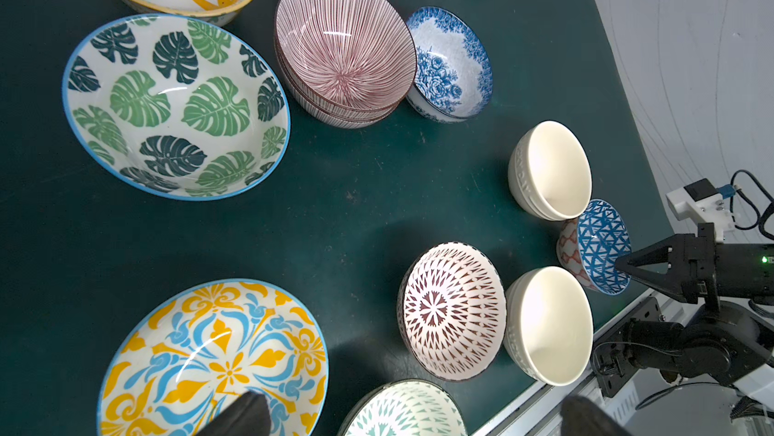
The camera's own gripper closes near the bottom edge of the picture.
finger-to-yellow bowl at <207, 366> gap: 19.6 cm.
